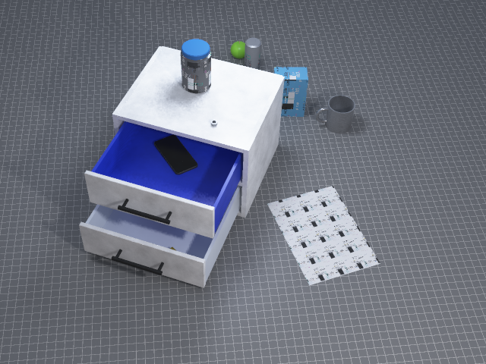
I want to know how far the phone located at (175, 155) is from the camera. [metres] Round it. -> 2.0
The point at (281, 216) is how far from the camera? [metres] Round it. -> 2.1
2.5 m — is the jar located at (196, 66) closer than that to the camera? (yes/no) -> yes
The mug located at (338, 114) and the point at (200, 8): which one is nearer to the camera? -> mug located at (338, 114)
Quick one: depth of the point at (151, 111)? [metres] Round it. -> 1.9
